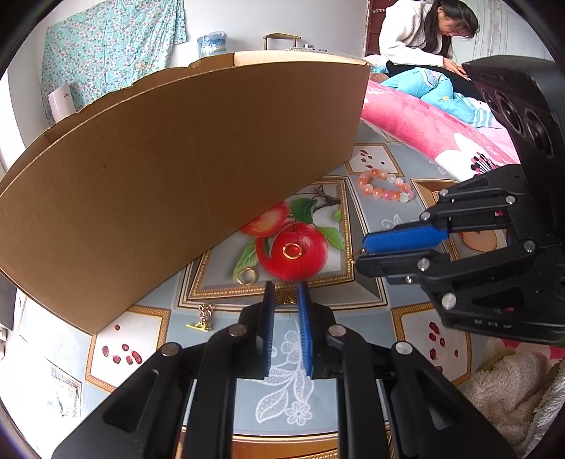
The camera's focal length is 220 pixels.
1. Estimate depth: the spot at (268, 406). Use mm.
88 millimeters
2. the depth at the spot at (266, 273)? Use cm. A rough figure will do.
14 centimeters
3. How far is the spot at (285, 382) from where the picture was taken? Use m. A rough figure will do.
0.10 meters
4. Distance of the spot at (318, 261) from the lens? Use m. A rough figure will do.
0.15 meters
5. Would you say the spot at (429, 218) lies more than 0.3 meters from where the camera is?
No
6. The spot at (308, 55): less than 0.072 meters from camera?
No
